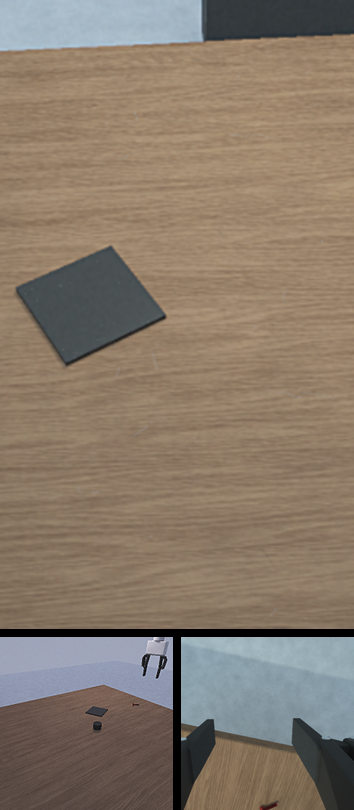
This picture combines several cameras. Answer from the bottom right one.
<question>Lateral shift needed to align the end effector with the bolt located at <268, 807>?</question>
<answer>Right by 2.8 centimetres</answer>
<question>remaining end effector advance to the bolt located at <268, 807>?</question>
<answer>About 10.5 centimetres</answer>
